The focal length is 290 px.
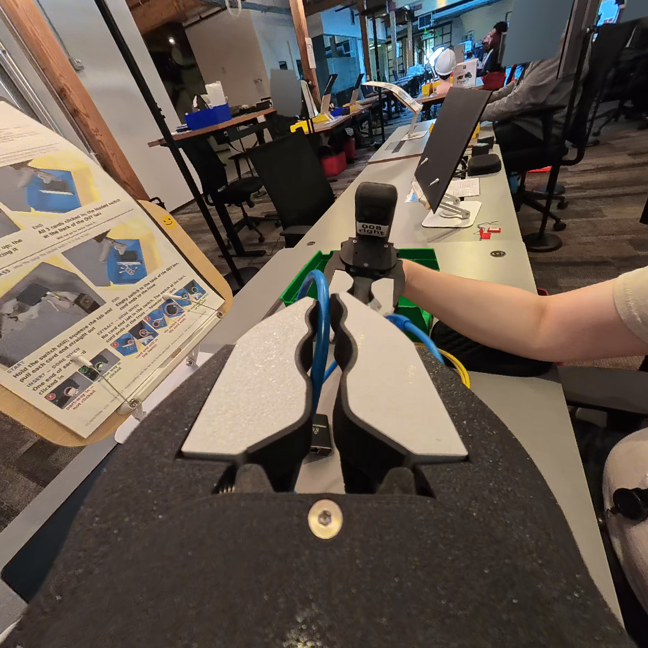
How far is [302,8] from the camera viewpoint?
478.9cm

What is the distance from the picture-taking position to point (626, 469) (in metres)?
0.365

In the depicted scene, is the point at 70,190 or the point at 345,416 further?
the point at 70,190

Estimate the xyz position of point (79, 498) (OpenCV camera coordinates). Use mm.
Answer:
(-381, 273, 462)

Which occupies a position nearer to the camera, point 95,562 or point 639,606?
point 95,562

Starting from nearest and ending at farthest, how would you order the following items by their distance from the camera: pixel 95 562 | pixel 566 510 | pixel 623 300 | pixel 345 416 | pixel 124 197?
1. pixel 95 562
2. pixel 345 416
3. pixel 566 510
4. pixel 623 300
5. pixel 124 197

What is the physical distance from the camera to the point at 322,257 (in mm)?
734

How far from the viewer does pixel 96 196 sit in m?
0.425

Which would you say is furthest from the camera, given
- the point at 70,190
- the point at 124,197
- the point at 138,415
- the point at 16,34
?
the point at 16,34

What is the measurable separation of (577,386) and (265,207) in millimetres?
4265

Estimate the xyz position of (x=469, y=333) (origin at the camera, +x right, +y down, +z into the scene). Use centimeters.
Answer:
(23.2, 1.6, 45.4)

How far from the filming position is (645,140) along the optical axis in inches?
112.27

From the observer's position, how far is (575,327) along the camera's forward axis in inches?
15.33

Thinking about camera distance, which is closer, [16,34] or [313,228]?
[313,228]

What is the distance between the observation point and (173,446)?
6.5 centimetres

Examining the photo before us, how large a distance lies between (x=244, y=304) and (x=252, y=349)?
2.436 feet

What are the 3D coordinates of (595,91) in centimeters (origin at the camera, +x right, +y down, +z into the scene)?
(144.8, -123.9, 147.7)

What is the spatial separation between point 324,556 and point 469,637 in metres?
0.021

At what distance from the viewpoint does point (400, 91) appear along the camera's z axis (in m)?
1.928

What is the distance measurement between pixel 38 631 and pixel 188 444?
30mm

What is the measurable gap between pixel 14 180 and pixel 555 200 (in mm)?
3113

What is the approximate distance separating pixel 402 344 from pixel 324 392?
0.433 meters

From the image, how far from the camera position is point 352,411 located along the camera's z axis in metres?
0.073
